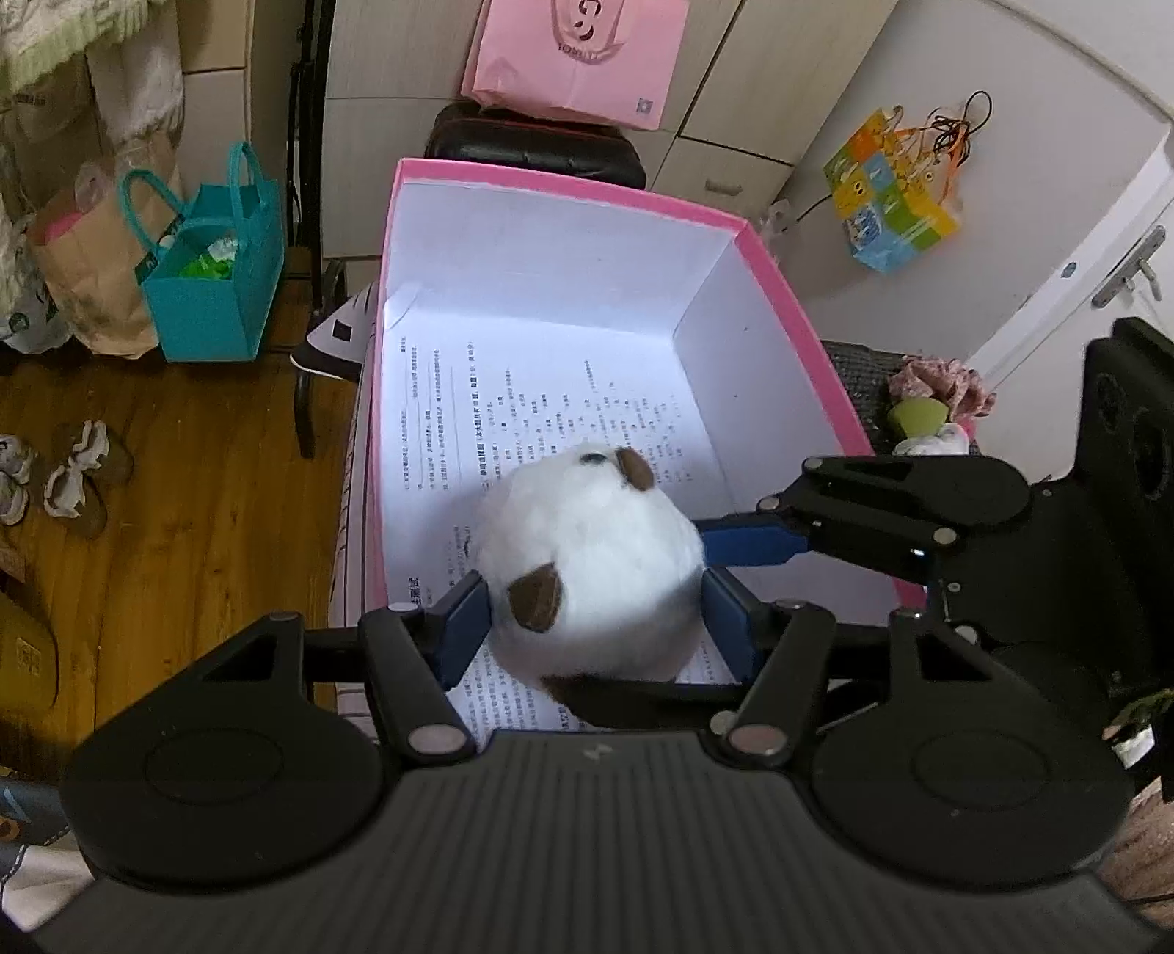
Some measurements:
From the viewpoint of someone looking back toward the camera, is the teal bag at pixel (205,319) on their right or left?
Right.
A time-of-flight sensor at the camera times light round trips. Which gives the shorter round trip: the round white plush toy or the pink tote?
The round white plush toy.
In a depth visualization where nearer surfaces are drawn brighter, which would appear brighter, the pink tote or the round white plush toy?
The round white plush toy.
